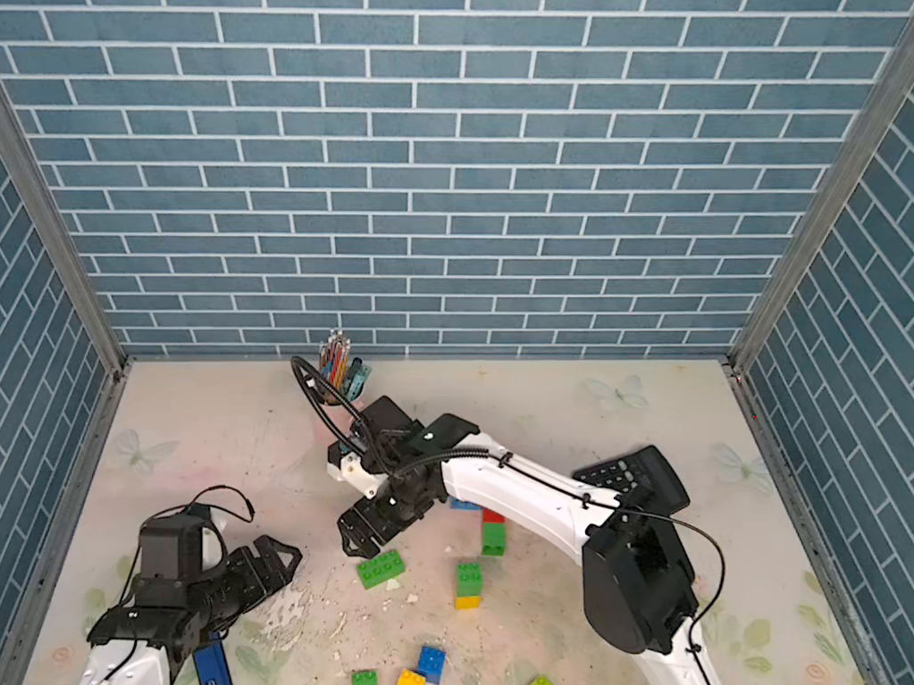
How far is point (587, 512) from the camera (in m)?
0.590
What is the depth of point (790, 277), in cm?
111.4
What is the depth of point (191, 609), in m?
0.663
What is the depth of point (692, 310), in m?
1.200
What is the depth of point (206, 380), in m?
1.208
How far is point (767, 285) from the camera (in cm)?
115.1
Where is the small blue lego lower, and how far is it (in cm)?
(431, 661), 83.9 cm
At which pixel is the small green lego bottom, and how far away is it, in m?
(365, 682), 0.838 m
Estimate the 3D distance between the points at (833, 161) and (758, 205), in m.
0.109
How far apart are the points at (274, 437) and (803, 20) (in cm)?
94.3
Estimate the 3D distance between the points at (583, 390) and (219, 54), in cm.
78.7
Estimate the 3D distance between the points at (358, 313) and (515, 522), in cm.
64.4
